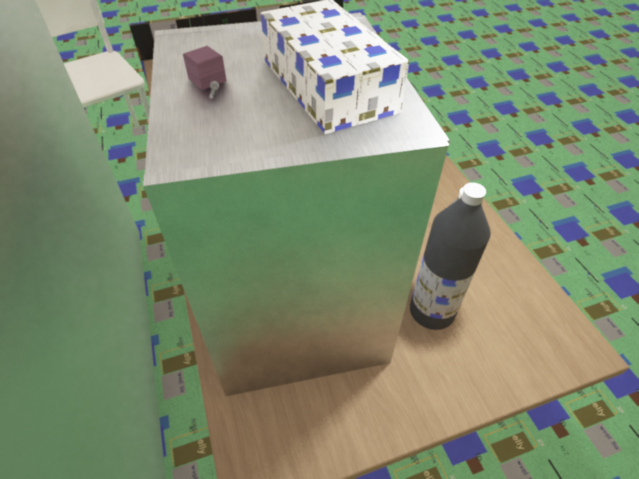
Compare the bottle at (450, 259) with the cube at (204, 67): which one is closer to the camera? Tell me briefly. the cube
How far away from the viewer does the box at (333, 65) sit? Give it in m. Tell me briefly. 0.422 metres, roughly.
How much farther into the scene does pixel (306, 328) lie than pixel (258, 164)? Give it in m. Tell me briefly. I'd say 0.222 metres.
